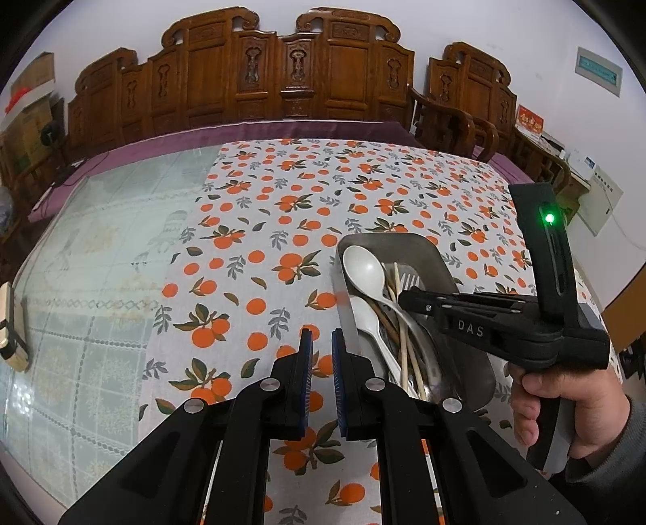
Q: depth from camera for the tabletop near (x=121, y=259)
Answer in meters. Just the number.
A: 0.299
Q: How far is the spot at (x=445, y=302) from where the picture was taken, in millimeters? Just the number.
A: 167
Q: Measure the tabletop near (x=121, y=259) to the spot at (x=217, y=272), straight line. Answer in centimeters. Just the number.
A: 18.8
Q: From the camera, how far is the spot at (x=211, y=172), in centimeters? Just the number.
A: 44.8
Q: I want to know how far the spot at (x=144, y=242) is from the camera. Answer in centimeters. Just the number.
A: 32.2
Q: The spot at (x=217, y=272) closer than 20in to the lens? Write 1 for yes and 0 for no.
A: 1
